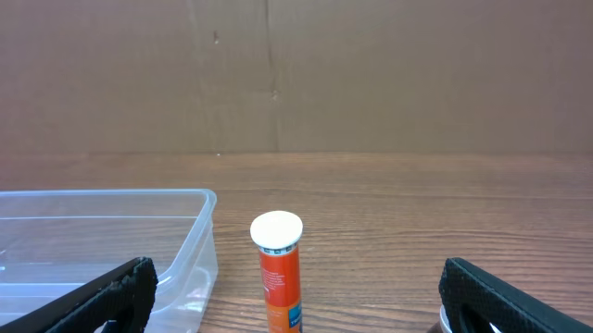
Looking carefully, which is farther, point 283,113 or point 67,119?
point 67,119

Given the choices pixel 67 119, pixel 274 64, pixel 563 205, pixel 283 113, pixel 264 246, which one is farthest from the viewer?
pixel 67 119

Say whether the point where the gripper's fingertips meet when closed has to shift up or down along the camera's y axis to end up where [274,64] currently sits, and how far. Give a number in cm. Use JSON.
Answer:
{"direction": "up", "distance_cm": 22.4}

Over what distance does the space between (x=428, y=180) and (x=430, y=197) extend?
0.055 metres

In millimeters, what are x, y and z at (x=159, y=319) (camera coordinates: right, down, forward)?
(-98, 113, 218)

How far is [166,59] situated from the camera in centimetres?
57.9

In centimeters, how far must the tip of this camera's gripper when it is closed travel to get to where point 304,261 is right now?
27.2

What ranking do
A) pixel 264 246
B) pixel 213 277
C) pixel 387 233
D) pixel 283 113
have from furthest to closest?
pixel 283 113 → pixel 387 233 → pixel 213 277 → pixel 264 246

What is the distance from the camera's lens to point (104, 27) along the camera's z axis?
0.562 metres

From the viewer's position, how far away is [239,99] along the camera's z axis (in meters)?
0.600

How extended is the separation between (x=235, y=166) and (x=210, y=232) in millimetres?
302

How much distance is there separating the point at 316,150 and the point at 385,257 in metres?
0.319

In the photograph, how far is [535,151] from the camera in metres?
0.584

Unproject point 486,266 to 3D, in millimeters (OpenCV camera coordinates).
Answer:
(216, 114, 332)

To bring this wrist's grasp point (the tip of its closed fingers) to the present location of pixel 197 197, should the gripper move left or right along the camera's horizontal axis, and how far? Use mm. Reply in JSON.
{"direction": "left", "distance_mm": 98}

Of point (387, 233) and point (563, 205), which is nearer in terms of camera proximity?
point (387, 233)

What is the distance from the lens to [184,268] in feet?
0.735

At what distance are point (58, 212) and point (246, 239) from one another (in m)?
0.217

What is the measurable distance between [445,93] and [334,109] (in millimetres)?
205

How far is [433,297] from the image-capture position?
30.0cm

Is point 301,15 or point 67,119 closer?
point 301,15

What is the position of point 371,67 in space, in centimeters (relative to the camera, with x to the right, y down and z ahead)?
(14.1, -18.0, 54.8)

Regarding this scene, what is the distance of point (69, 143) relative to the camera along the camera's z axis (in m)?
0.687

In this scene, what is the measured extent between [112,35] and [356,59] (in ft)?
1.519

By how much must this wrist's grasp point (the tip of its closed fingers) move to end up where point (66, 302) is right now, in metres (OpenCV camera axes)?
(-0.049, -0.005, -0.030)

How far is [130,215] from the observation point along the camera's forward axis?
1.090ft

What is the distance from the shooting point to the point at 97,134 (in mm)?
669
